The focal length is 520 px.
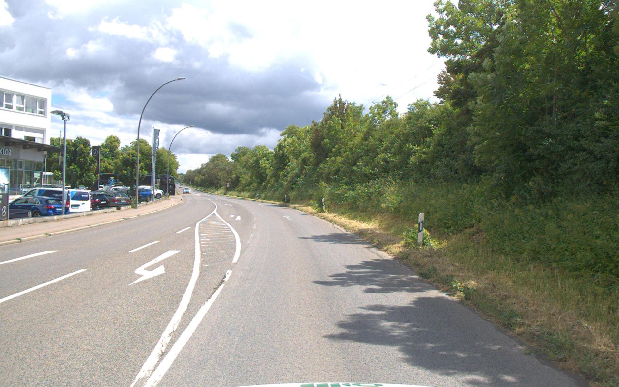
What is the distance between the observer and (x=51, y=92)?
53860 millimetres

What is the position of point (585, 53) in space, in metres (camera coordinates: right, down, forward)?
(6.41, -3.09, 12.32)

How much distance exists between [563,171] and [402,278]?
388 centimetres

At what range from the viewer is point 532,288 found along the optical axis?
7.75 m

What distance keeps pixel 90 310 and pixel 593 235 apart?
7.31 metres

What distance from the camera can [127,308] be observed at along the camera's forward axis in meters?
6.76

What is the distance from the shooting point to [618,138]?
8.56 metres

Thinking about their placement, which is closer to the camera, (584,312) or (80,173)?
(584,312)

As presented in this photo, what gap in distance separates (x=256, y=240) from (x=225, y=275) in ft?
22.3

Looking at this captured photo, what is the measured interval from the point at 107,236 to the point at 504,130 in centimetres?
1306

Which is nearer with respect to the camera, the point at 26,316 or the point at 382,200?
the point at 26,316

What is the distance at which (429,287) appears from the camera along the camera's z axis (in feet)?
28.5

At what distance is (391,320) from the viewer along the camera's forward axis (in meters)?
6.31

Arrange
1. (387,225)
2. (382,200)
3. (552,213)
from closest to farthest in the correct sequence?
(552,213) → (387,225) → (382,200)

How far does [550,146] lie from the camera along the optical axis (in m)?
10.3

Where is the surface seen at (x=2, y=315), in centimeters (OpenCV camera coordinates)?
(-382, 146, 638)

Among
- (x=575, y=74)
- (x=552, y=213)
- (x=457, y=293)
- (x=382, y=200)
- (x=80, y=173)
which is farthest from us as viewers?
(x=80, y=173)

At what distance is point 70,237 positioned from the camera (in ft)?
57.4

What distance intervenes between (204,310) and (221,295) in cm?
91

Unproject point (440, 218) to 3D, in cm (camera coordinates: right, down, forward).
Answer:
(365, 78, 1512)

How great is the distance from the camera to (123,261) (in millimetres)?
11243

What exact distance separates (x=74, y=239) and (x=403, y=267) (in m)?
11.3
